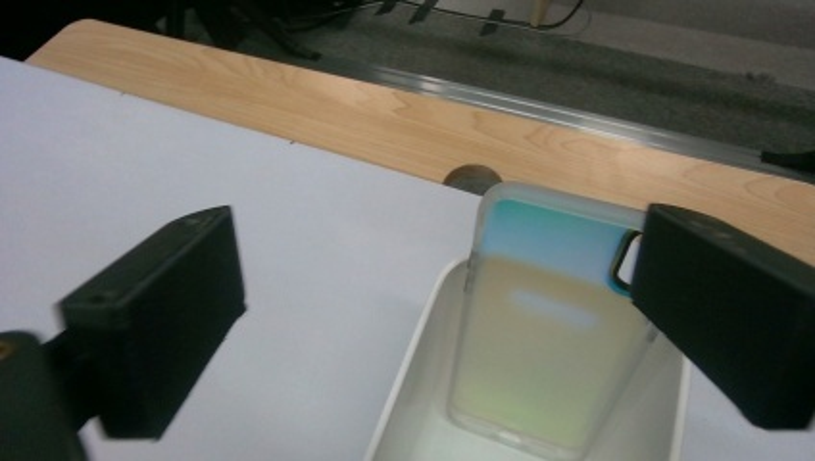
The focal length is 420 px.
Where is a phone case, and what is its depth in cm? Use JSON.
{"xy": [556, 331], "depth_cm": 17.8}
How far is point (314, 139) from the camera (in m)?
0.38
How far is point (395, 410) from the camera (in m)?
0.16
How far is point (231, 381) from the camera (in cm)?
25.9
